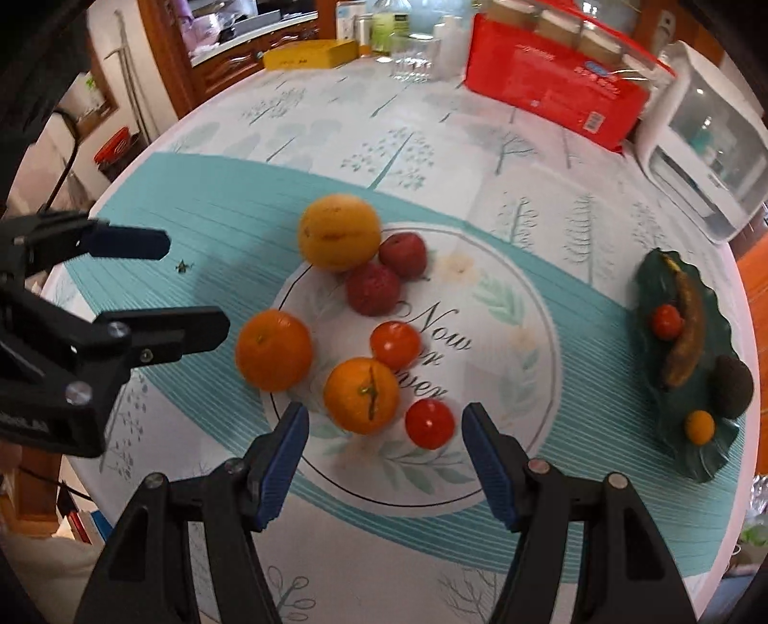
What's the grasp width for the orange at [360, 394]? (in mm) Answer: about 39 mm
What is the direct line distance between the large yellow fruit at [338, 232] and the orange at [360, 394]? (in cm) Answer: about 8.9 cm
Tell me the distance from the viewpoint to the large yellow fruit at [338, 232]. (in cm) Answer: about 15.7 cm
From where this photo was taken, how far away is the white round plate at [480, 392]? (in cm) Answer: about 17.1 cm
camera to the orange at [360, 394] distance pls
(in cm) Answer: about 13.5 cm
